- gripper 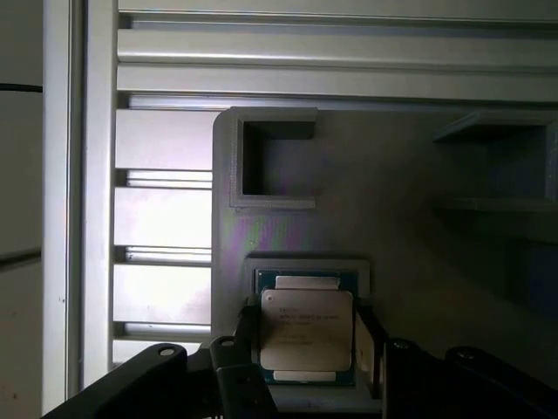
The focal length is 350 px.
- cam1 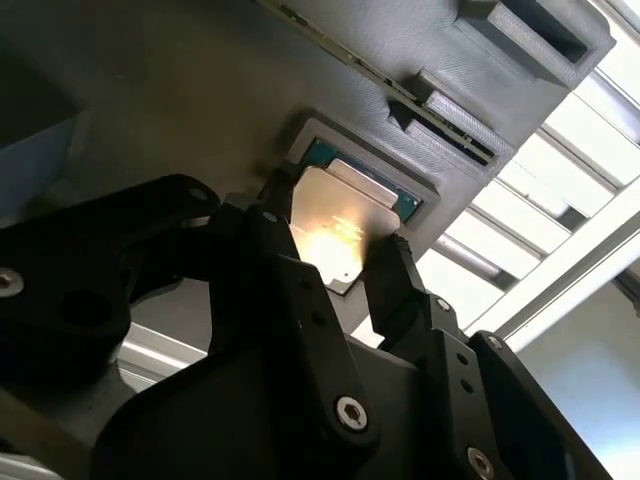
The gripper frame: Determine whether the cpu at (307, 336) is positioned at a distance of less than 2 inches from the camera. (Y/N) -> N
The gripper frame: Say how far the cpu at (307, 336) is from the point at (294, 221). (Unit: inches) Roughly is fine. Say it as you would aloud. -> two inches
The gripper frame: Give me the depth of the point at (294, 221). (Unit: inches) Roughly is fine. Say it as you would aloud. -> seven inches
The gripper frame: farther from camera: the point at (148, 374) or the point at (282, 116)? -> the point at (282, 116)
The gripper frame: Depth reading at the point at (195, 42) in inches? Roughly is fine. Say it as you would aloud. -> seven inches
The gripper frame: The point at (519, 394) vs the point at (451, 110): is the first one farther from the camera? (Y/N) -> N
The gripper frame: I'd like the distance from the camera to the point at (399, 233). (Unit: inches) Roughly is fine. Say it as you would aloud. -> seven inches
